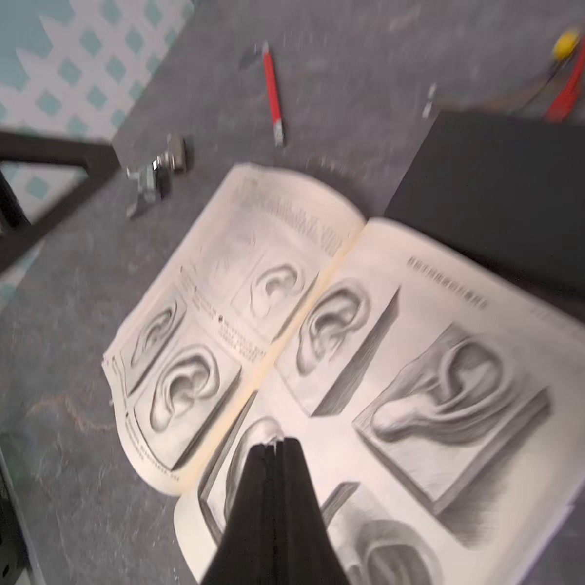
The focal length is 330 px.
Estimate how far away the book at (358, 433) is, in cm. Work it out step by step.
Real size ≈ 37.8 cm
Endpoints: (135, 308), (547, 540)
Size in the image = sqrt((547 - 135)^2 + (540 - 308)^2) = 473 px
Depth = focal length * real size / size in the image = 330 * 37.8 / 473 = 26.4 cm
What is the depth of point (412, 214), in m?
0.245
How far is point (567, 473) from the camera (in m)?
0.176
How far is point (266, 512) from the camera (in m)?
0.069
